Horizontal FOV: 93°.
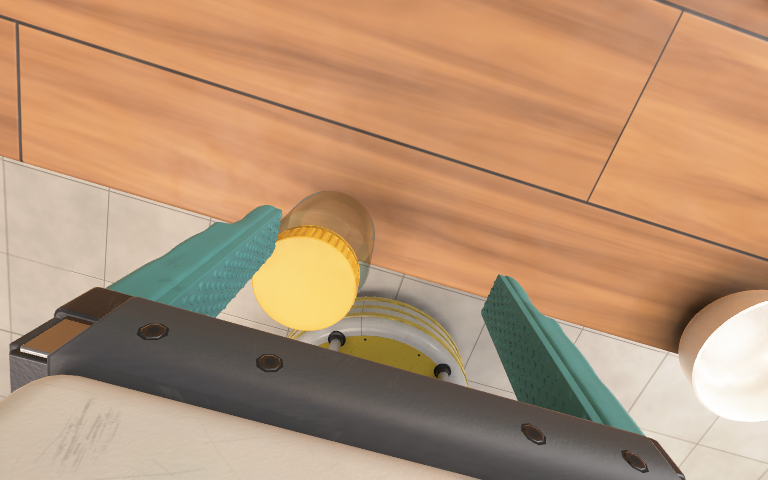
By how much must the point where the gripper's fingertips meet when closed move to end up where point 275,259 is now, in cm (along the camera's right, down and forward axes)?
(-6.2, -0.1, 2.1)

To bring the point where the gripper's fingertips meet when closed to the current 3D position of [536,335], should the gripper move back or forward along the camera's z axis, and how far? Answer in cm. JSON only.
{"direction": "back", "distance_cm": 5.1}

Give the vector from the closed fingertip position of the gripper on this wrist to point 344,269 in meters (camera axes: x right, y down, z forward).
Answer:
(-0.023, 0.005, 0.022)

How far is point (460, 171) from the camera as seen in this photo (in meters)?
0.288

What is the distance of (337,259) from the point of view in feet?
0.674

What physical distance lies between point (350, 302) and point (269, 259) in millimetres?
52

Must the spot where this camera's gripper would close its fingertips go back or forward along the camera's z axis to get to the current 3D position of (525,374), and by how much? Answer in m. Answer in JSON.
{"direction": "back", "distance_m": 0.053}

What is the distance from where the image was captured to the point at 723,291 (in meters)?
0.314

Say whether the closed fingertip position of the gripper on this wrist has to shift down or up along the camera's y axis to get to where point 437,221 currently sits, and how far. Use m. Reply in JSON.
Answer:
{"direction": "up", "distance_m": 0.027}

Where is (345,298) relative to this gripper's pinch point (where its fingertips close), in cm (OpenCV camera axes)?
(-2.3, 2.2, 2.8)

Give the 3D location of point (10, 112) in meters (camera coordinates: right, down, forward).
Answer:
(-0.289, -0.099, 0.284)

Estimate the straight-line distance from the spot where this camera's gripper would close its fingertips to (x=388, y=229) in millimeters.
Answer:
122

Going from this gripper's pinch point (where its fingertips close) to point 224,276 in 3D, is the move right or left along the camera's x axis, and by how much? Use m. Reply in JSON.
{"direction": "left", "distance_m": 0.053}

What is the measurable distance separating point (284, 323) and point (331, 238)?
60 millimetres

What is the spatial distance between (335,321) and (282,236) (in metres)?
0.059

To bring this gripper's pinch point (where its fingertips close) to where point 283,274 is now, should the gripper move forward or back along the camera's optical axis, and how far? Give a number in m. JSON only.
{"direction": "forward", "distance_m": 0.024}

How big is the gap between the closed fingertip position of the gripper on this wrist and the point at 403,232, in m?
0.123

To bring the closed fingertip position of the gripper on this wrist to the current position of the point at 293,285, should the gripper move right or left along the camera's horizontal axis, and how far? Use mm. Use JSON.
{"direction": "left", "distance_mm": 53}

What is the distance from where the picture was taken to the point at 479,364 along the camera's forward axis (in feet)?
4.025

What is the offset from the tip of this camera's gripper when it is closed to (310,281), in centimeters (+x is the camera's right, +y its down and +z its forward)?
(-4.3, 1.2, 2.5)
